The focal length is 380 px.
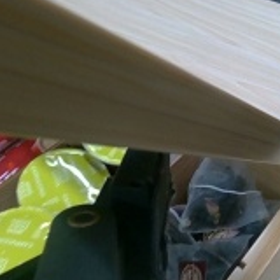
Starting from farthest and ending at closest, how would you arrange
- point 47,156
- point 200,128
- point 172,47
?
point 172,47 > point 47,156 > point 200,128

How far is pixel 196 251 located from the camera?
201mm

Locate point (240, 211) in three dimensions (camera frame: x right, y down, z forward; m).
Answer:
(0.059, 0.042, 0.218)

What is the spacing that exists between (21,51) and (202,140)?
42 mm

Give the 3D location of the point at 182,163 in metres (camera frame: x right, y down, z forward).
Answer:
(0.027, 0.015, 0.234)

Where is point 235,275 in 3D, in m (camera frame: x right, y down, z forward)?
(0.046, 0.065, 0.179)

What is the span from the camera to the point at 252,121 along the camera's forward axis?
8.7cm

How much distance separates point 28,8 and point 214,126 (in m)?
0.04

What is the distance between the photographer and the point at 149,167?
82 millimetres

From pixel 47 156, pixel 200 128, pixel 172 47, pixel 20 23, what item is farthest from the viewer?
pixel 172 47

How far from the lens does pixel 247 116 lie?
85mm

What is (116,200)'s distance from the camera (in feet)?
0.25

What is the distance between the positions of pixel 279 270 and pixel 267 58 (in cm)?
25.3

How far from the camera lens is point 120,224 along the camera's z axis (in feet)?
0.25

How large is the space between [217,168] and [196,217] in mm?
31

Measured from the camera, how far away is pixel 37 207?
227 mm

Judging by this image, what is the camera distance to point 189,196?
22.3 cm

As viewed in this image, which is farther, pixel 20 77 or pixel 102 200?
pixel 102 200

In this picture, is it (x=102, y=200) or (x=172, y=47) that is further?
(x=172, y=47)

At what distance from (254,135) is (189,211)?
13.5cm

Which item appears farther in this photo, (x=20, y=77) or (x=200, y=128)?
(x=200, y=128)

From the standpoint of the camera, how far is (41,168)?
24.1 cm

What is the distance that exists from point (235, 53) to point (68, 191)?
269 millimetres
